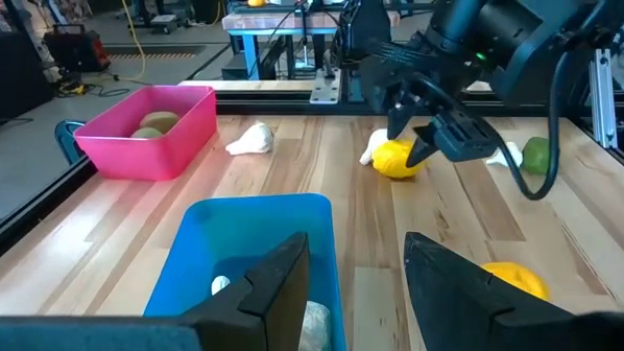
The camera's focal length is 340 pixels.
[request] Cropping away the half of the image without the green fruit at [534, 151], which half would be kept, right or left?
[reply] right
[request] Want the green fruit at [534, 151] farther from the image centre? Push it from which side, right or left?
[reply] left
